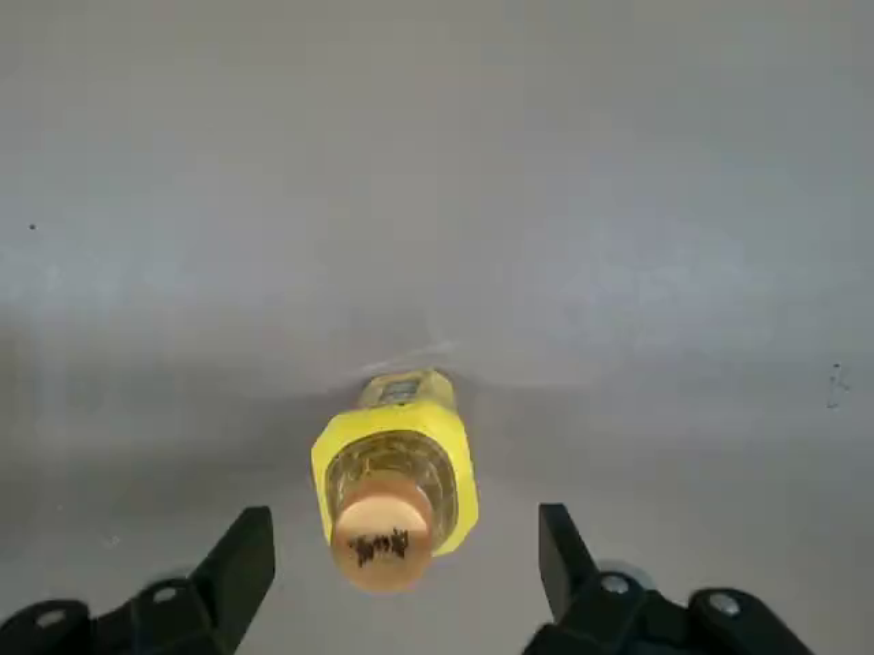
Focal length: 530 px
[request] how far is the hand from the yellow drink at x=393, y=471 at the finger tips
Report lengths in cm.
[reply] 1.3
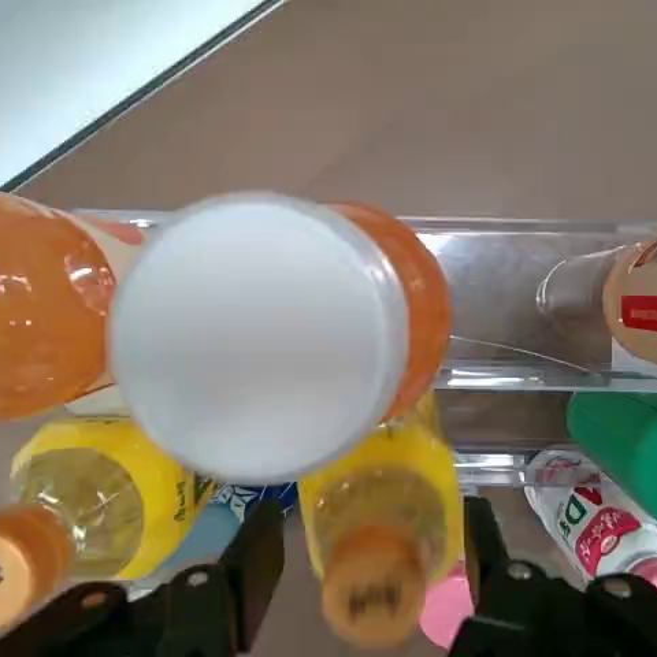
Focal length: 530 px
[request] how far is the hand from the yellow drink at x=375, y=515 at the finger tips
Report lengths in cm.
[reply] 1.3
